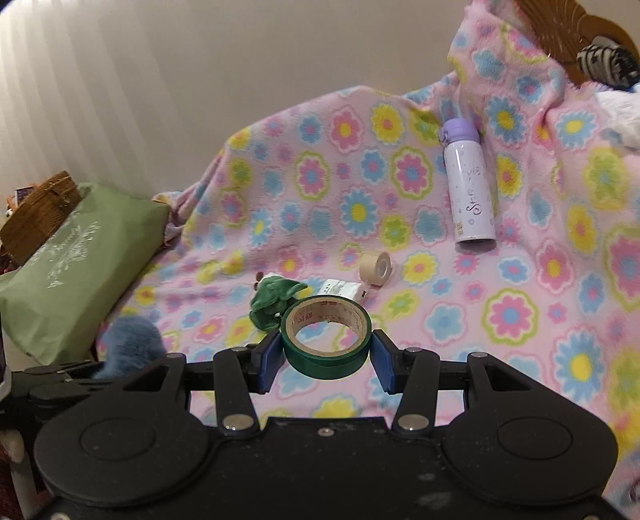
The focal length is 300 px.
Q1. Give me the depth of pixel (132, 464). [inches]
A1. Approx. 1.4 inches

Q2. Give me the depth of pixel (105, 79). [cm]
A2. Approx. 47.8 centimetres

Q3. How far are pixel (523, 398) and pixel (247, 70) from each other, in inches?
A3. Approx. 23.5 inches

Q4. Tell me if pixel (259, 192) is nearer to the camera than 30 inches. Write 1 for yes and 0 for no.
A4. 1

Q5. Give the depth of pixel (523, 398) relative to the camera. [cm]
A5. Approx. 5.7 centimetres

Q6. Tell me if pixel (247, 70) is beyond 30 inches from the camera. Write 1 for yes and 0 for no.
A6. 0

